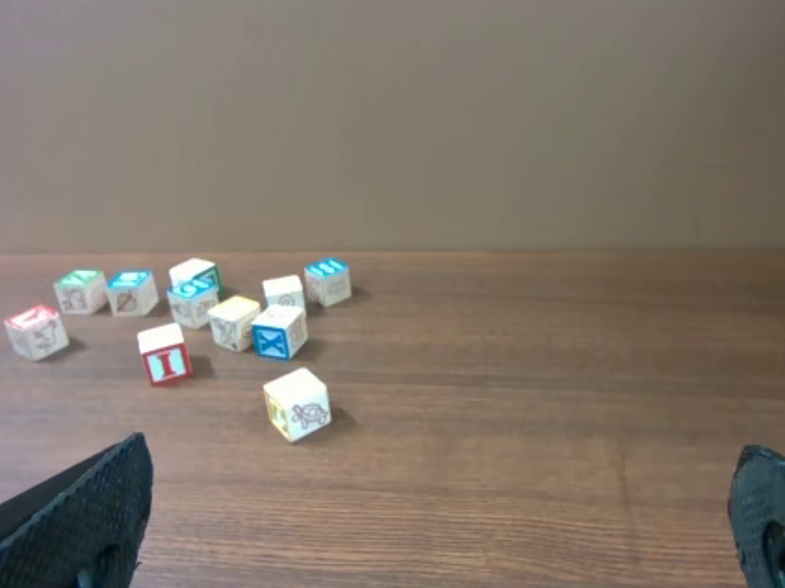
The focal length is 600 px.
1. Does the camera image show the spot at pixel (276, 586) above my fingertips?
No.
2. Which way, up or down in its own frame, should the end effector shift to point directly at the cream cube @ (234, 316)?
Down.
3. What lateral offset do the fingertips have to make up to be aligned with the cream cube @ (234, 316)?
16.3 centimeters to the left.
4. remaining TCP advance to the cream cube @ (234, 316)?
33.2 centimeters.
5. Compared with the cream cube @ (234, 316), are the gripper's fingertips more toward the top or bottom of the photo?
Bottom.
